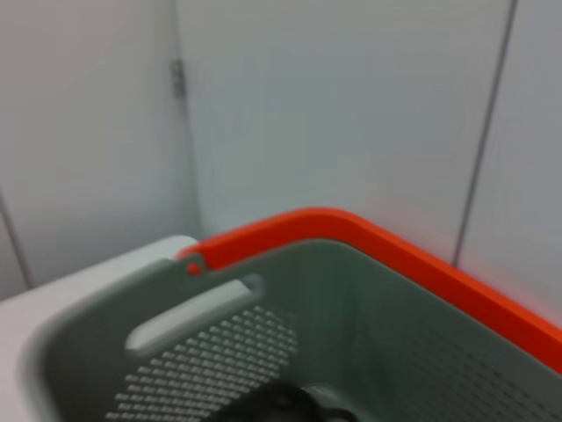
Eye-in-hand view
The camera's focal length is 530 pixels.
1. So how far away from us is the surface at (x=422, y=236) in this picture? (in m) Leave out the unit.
0.41
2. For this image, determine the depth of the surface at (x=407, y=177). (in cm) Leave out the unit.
40
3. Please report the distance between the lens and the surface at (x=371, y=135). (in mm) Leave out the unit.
422
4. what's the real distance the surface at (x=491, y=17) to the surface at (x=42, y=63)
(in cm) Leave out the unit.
49
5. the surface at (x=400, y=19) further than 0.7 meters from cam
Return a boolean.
False
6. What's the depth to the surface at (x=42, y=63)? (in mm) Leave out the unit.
595
